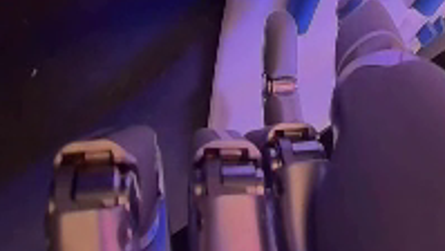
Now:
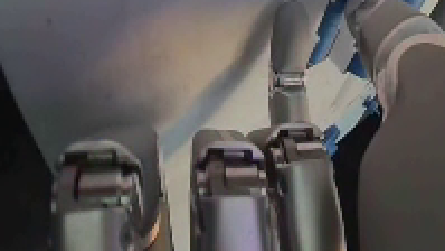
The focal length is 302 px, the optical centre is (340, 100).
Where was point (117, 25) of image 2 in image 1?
out of view
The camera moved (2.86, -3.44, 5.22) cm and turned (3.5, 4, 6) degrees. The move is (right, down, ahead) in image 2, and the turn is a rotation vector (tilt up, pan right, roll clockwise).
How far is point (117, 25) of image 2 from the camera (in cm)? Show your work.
Same point in image 1: out of view, so can't triangulate
Estimated depth ≈ 6.4 cm
